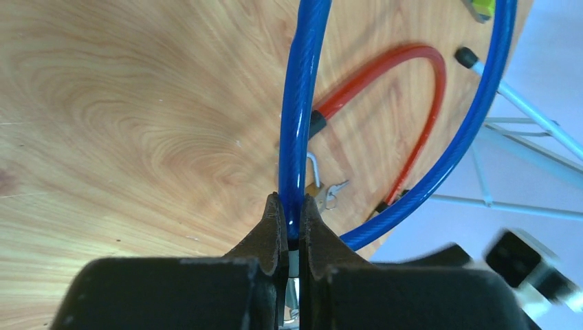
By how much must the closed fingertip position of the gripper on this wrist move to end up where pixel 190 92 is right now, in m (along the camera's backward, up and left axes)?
(-0.015, 0.059, 0.058)

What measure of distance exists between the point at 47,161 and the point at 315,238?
0.131 metres

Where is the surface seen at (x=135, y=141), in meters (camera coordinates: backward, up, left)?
(-0.159, 0.014, 0.087)

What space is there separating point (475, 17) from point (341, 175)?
0.254 metres

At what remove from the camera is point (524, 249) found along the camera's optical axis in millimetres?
255

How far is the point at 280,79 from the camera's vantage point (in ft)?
0.675

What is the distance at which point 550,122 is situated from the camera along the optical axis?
38.3 centimetres

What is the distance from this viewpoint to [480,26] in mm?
395

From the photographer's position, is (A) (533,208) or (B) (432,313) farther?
(A) (533,208)

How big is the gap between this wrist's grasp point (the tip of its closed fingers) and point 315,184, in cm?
16.6

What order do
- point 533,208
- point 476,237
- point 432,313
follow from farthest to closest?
1. point 476,237
2. point 533,208
3. point 432,313

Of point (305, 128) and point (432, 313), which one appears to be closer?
point (432, 313)

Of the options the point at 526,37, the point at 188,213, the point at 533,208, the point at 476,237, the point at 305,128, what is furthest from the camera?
the point at 476,237

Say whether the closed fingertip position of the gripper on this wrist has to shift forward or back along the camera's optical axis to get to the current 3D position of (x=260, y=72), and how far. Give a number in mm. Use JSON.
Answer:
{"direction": "forward", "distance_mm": 41}

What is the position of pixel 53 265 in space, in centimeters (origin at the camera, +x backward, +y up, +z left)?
(-16.8, -5.6, 13.9)

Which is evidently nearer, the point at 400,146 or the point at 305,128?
the point at 305,128

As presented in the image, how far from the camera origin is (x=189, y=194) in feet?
0.686

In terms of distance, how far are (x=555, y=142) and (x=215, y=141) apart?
1.934ft

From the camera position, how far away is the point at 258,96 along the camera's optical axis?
20.1 cm

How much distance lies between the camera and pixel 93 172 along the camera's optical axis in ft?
0.503

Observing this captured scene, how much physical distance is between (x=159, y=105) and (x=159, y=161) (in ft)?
0.119

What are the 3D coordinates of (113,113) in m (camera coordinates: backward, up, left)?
(-0.143, 0.026, 0.089)

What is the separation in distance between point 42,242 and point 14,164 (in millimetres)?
51

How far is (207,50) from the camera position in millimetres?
158

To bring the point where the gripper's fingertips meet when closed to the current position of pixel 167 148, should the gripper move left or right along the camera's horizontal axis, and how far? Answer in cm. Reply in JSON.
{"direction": "left", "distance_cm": 7.5}

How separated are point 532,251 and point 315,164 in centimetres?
20.0

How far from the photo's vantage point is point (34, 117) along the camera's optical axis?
0.404ft
